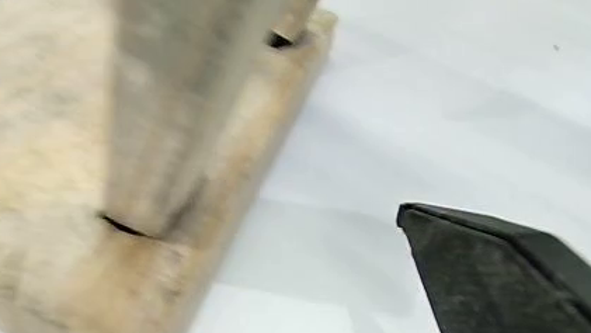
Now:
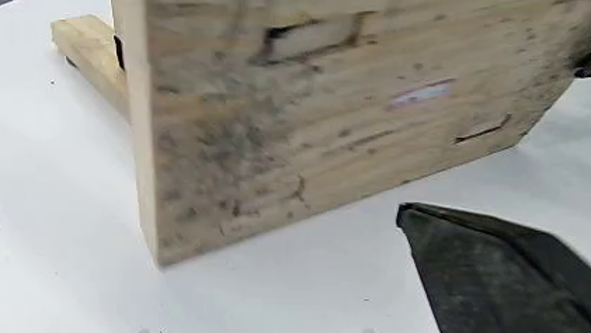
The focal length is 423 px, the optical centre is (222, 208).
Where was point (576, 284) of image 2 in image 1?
on the gripper
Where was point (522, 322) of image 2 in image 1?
on the gripper
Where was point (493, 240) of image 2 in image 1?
on the gripper
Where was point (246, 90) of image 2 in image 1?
moved
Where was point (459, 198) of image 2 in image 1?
hidden
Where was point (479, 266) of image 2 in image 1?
on the gripper
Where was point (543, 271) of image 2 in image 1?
on the gripper
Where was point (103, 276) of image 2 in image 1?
out of view
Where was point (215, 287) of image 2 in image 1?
out of view
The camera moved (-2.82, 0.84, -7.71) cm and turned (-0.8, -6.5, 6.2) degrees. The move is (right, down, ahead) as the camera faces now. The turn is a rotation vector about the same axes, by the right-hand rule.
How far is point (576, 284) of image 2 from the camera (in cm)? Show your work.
Same point in image 1: it moves with the camera, so can't triangulate
Depth ≈ 5.7 cm
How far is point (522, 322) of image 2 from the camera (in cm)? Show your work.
Same point in image 1: it moves with the camera, so can't triangulate
Depth ≈ 6.2 cm
